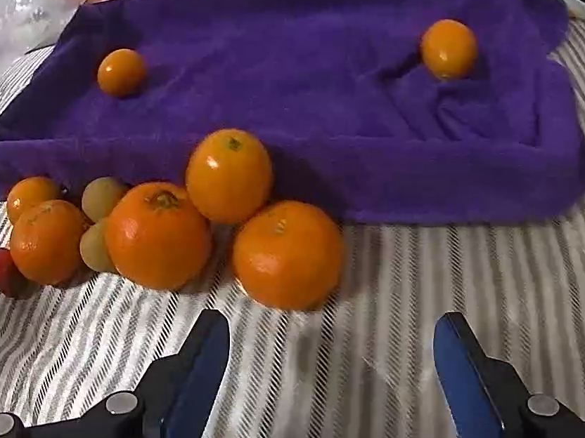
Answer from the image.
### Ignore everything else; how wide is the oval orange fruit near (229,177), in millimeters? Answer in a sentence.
I'd estimate 32 millimetres.

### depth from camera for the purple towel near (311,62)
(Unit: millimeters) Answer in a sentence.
The depth is 265 millimetres.

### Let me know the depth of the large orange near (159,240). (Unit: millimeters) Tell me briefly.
Somewhere near 147 millimetres.

